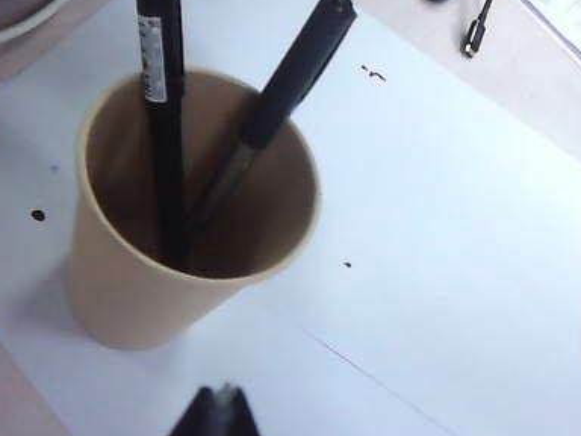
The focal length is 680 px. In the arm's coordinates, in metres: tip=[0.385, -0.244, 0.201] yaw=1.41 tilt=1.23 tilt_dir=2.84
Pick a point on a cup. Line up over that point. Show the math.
Cup: at (191, 227)
Spot straight below the gripper: below the image
Error right in the image ≈ 0.016 m
Error up in the image ≈ 0.102 m
Image right, in the arm's axes = (cos(yaw), sin(yaw)) = (cos(1.41), sin(1.41)) = (0.160, 0.987)
Image up, in the arm's axes = (-sin(yaw), cos(yaw)) = (-0.987, 0.160)
Move = error right × image right + error up × image up = 0.016 × (0.160, 0.987) + 0.102 × (-0.987, 0.160) = (-0.098, 0.032) m
New position = tip + move = (0.385, -0.244) + (-0.098, 0.032) = (0.287, -0.212) m
Length of the move = √((-0.098)² + 0.032²) = 0.103 m
Lined up before moving (within 0.02 m)? 0.103 ≥ 0.02, so no
